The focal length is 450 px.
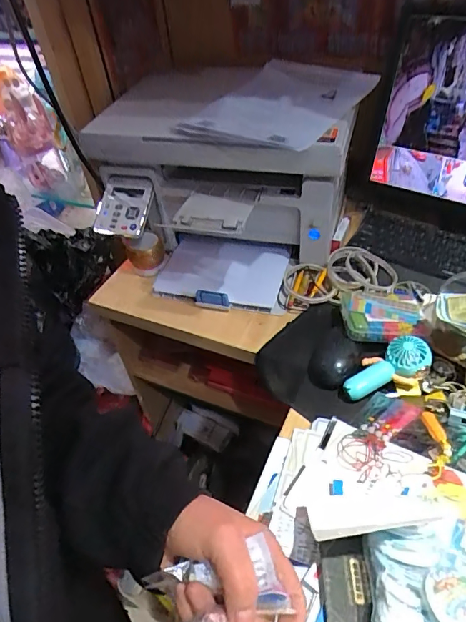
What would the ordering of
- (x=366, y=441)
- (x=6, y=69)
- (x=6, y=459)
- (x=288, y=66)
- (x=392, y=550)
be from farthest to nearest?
(x=6, y=69) → (x=288, y=66) → (x=366, y=441) → (x=392, y=550) → (x=6, y=459)

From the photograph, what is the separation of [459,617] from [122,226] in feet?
2.175

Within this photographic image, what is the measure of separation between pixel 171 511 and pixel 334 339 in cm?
41.3

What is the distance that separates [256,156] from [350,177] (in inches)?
12.63

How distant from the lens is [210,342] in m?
0.707

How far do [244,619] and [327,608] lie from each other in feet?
0.503

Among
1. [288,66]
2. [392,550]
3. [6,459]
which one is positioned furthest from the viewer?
[288,66]

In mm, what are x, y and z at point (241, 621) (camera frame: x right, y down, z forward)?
(5, 176, 254)

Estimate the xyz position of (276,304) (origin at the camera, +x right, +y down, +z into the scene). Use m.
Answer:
(0.072, -0.011, 0.727)

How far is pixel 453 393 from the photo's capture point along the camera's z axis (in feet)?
1.891

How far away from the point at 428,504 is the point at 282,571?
0.619 ft

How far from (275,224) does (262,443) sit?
616 millimetres

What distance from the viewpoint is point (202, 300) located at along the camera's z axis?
73.5 centimetres

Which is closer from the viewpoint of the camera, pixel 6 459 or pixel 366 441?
pixel 6 459

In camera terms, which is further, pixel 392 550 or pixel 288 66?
pixel 288 66

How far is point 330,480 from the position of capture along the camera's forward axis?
464 millimetres

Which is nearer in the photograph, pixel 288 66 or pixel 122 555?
pixel 122 555

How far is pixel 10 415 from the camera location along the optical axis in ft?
0.640

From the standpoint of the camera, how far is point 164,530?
296 millimetres

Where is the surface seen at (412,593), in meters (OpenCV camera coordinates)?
(0.139, 0.219, 0.347)

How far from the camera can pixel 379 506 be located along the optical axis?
16.58 inches

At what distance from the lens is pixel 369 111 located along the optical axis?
2.328ft

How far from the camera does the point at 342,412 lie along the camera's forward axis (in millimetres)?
570
